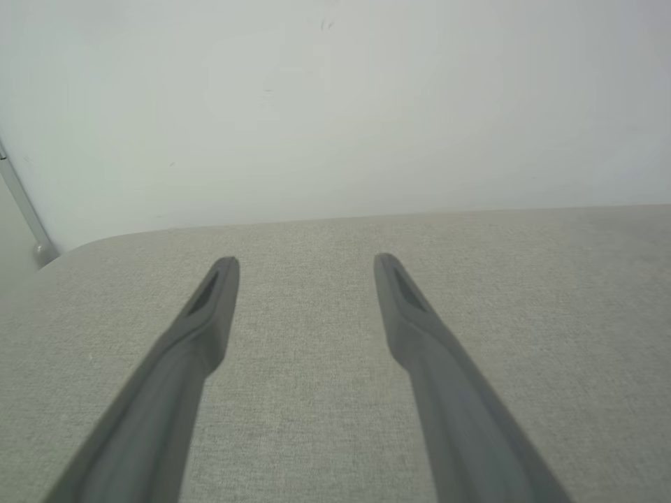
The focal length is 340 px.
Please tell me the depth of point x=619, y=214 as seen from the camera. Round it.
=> 45 cm
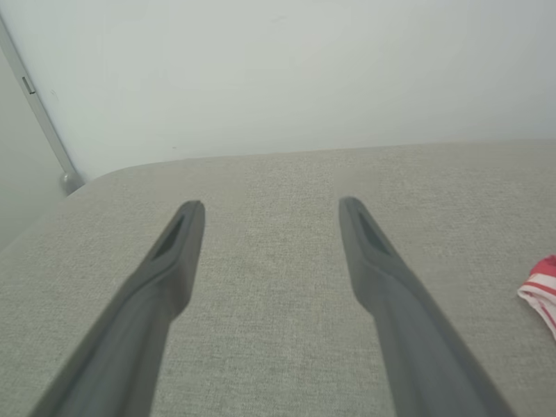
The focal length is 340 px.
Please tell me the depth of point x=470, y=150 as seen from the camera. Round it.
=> 40 cm
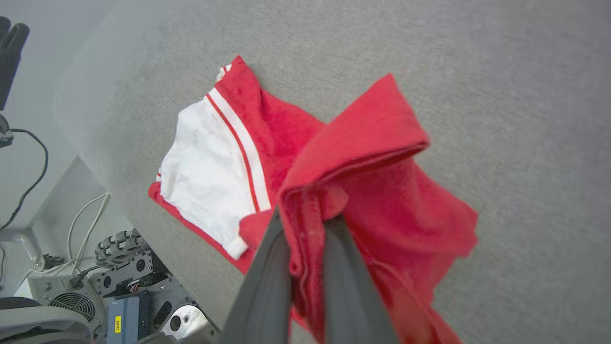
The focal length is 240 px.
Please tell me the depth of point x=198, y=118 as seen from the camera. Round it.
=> 25 cm
